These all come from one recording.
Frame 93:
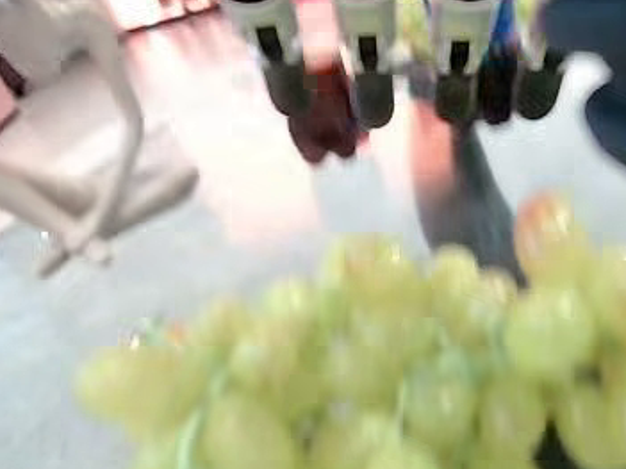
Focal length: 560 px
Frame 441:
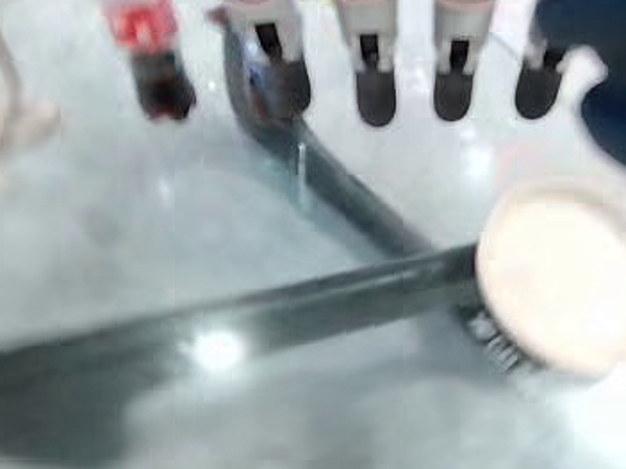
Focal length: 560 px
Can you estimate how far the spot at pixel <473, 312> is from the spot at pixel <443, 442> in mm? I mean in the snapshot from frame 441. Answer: 120 millimeters
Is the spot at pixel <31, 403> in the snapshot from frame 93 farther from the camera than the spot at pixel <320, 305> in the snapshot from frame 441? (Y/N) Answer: N
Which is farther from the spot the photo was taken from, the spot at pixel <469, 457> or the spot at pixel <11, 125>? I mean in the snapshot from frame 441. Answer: The spot at pixel <11, 125>
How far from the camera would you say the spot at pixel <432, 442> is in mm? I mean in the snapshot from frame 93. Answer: 135 millimeters
